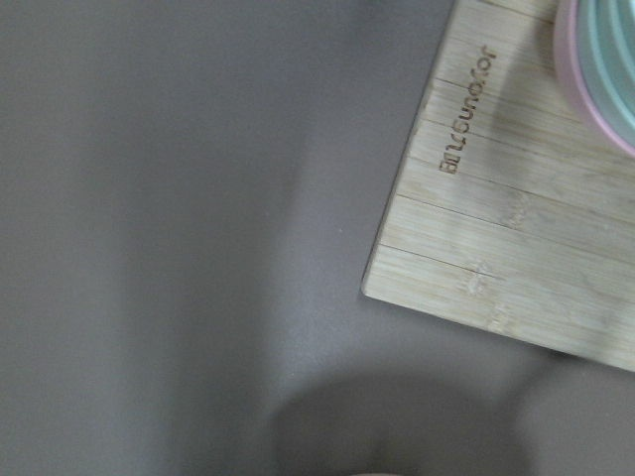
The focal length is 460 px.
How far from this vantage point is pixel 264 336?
304 millimetres

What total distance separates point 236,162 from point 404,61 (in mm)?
117

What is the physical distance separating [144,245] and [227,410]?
0.410ft

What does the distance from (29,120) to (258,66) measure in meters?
0.146

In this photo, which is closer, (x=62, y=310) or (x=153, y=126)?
(x=153, y=126)

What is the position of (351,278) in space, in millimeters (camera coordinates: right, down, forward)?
(21, 27, 296)

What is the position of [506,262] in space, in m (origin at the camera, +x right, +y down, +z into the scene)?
(0.113, 0.015, 0.275)

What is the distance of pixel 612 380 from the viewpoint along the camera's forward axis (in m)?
0.305

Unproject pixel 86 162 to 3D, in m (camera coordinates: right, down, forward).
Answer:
(-0.144, -0.046, 0.286)

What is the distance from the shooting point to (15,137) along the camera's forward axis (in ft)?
0.930

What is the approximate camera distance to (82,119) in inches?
11.07

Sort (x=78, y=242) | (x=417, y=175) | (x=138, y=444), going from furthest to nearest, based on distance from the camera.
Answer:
(x=138, y=444)
(x=78, y=242)
(x=417, y=175)

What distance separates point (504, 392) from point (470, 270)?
0.096m

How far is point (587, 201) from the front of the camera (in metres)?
0.268

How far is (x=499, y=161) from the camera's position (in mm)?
265

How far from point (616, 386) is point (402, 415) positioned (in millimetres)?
144

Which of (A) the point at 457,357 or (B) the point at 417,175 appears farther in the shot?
(A) the point at 457,357

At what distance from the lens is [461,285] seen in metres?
0.278

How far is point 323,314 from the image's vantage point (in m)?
0.300

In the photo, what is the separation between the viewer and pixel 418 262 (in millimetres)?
276

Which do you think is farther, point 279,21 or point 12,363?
point 12,363

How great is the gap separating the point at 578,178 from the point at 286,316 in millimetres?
196

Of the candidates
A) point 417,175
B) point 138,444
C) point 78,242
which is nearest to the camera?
point 417,175
